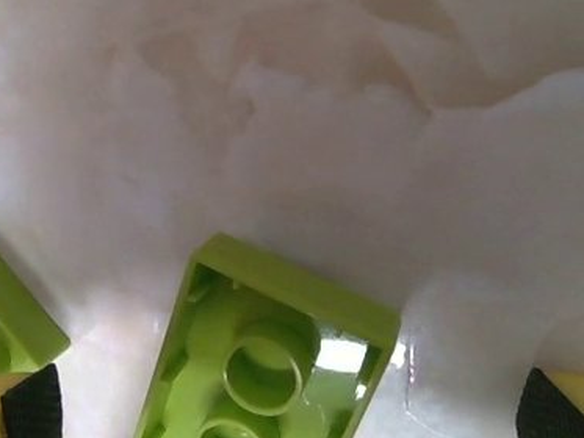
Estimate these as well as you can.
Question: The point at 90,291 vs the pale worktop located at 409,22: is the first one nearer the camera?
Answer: No.

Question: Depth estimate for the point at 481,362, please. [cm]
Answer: 9.8

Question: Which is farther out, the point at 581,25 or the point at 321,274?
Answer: point at 321,274

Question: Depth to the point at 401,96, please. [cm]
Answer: 8.8

